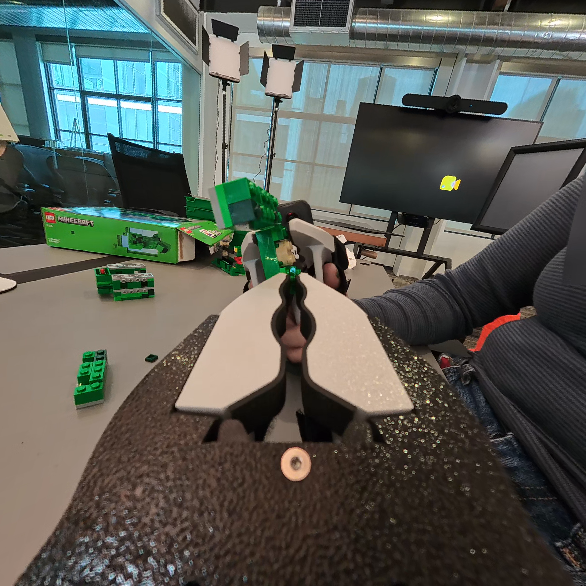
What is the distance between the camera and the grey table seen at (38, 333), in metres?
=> 0.248 m.
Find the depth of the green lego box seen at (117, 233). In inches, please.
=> 19.5 in.
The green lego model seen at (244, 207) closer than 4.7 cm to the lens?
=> Nope.
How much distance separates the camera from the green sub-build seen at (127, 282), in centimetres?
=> 33.4 cm.
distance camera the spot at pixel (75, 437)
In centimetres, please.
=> 15.7 cm.
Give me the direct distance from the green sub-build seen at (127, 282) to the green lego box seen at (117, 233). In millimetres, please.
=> 230 mm.
